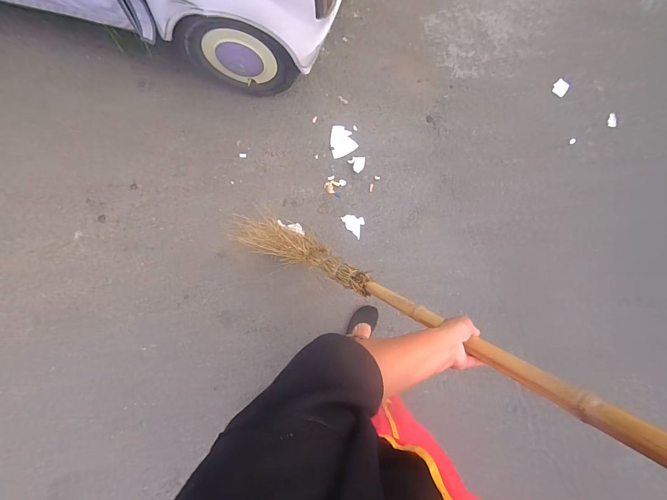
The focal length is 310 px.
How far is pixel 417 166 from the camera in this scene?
4.305 ft

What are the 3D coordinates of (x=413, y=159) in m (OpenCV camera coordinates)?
(0.337, -0.377, 1.316)

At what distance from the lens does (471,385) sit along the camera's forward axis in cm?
122.5

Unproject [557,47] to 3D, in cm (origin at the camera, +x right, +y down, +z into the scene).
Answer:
(98.6, -89.1, 137.8)

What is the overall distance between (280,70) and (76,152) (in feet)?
2.905

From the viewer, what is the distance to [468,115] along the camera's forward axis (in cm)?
134.2

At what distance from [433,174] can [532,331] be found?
0.758m

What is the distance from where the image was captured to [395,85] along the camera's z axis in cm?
134.4

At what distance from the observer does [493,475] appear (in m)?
1.183

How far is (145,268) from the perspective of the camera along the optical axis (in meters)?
1.215

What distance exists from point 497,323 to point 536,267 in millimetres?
279

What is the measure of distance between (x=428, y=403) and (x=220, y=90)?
1515mm

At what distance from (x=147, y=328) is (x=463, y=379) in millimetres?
1224

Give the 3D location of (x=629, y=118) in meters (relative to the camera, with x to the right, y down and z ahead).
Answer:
(1.238, -0.552, 1.313)

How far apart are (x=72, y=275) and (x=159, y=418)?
63.4 cm

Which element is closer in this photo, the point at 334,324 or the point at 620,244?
the point at 334,324

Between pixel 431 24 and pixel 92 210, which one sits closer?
pixel 92 210

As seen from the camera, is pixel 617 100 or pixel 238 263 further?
pixel 617 100

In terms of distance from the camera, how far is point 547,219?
1.291 meters

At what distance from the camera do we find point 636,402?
1325 mm

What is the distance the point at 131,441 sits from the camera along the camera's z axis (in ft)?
3.731
